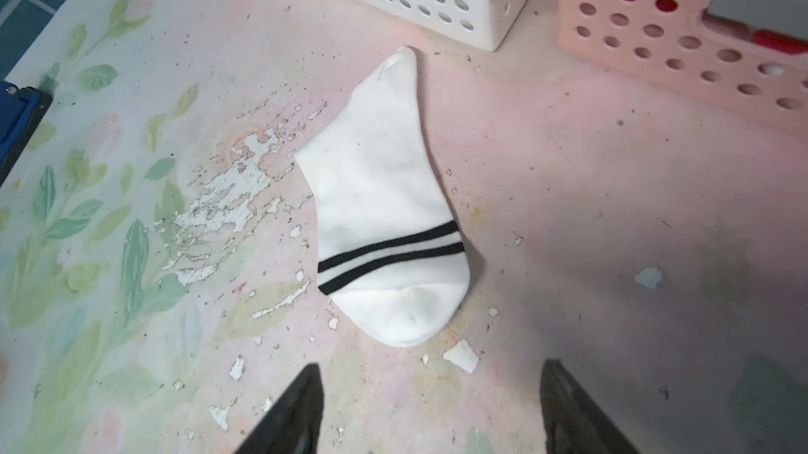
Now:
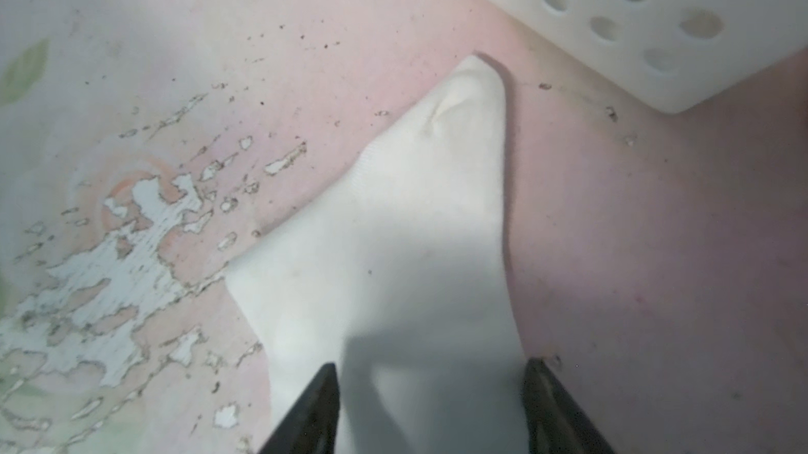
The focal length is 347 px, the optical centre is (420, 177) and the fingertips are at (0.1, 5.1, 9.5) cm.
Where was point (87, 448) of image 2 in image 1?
[228, 261]
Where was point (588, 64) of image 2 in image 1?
[449, 36]
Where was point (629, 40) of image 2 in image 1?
[453, 19]
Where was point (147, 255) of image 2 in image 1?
[253, 168]
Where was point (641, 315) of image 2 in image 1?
[487, 143]
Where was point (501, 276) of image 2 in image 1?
[420, 137]
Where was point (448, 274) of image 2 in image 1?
[395, 140]
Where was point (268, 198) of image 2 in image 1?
[310, 130]
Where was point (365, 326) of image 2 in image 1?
[357, 170]
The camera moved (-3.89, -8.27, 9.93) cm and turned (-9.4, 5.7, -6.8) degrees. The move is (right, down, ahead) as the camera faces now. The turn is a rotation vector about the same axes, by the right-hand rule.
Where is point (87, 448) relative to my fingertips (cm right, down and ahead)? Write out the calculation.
Match in image 1: (228, 261)
Lens distortion: small
Without the rotation = (228, 261) rotated by (9.4, -5.7, 6.8) degrees = (179, 180)
Disparity in y = 180 - 448 = -268 px
Pixels from centre = 180 - 177 = 3 px
Depth = (focal length * move down - pixels from centre * move ahead) / disparity = (347 * (-8.27) - 3 * 9.93) / (-268) = (-2869.69 - 29.79) / (-268) = -2899.48 / (-268) = 10.8 cm
Right of the camera ~ -10.5 cm
Down from the camera ~ 7.9 cm
From the fingertips = (right, down, depth) - fingertips = (-10.5, 7.9, 10.8) - (0.1, 5.1, 9.5) = (-10.6, 2.8, 1.3) cm
If I closed now, would that point be between the fingertips? no
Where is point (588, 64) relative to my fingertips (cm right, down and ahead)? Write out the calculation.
Match in image 1: (449, 36)
Lens distortion: small
Without the rotation = (449, 36) rotated by (9.4, -5.7, 6.8) degrees = (437, -32)
Disparity in x = 437 - 588 = -151 px
Pixels from centre = 437 - 420 = 17 px
Depth = (focal length * move right - pixels from centre * move ahead) / disparity = (347 * (-3.89) - 17 * 9.93) / (-151) = (-1349.83 - 168.81) / (-151) = -1518.64 / (-151) = 10.1 cm
Right of the camera ~ 4.9 cm
Down from the camera ~ -3.1 cm
From the fingertips = (right, down, depth) - fingertips = (4.9, -3.1, 10.1) - (0.1, 5.1, 9.5) = (4.8, -8.2, 0.6) cm
If I closed now, would that point be between the fingertips? no
